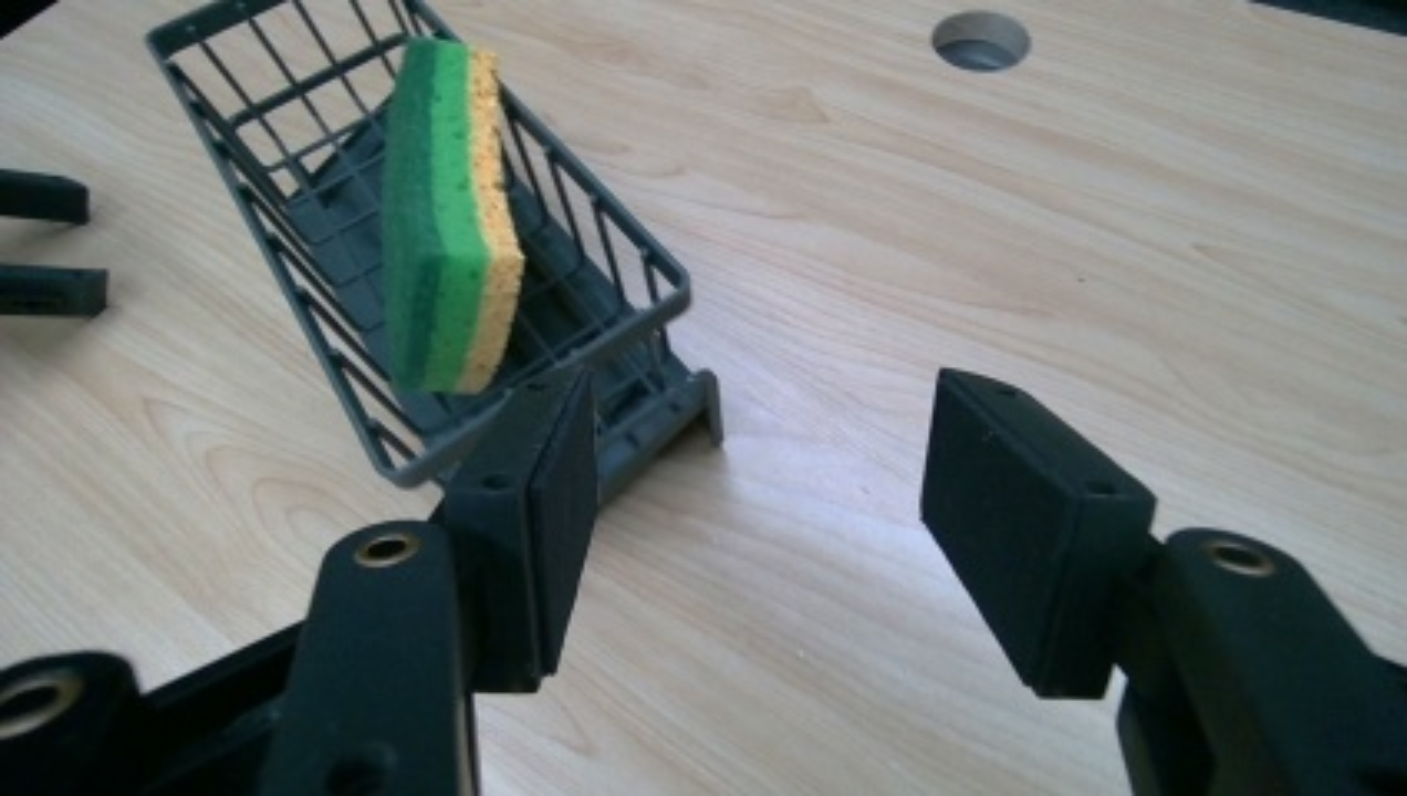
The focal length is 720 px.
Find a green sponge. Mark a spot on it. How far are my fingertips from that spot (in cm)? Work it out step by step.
Where the fingertips would meet: pixel (759, 439), depth ~ 11.2 cm
Green sponge: pixel (452, 257), depth ~ 18.6 cm
Forward = object depth - fingertip depth = 18.6 - 11.2 = 7.4 cm
Right of the fingertips ~ -7.3 cm
Down from the fingertips ~ -4.3 cm
Straight-line distance = sqrt(forward**2 + right**2 + down**2) = sqrt(7.4**2 + (-7.3)**2 + (-4.3)**2) = 11.2 cm
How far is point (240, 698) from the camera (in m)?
0.064
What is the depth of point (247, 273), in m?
0.343
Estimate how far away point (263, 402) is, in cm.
30.6
